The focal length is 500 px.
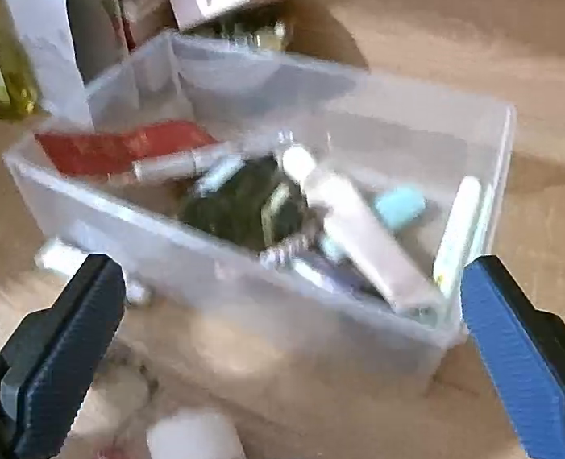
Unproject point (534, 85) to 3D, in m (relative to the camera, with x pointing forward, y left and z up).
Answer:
(0.355, -0.206, 0.110)

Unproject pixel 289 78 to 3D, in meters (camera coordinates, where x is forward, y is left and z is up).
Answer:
(0.321, -0.005, 0.100)

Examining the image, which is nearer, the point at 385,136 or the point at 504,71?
the point at 385,136

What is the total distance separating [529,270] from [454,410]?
4.08 inches

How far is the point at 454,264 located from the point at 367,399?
0.088m

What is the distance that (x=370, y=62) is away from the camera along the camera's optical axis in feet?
1.348

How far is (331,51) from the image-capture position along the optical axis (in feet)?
1.378

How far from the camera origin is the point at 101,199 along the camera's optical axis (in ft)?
0.763

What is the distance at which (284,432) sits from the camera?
0.743 feet

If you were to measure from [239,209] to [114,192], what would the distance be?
7.0cm

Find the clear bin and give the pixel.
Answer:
(300,309)

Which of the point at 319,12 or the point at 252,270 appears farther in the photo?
the point at 319,12

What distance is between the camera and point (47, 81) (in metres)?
0.405

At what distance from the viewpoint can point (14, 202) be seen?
344 millimetres

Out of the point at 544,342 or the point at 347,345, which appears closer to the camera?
the point at 544,342

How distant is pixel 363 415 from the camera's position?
23.0 cm

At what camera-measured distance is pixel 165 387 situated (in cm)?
24.5

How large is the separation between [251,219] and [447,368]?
131 mm
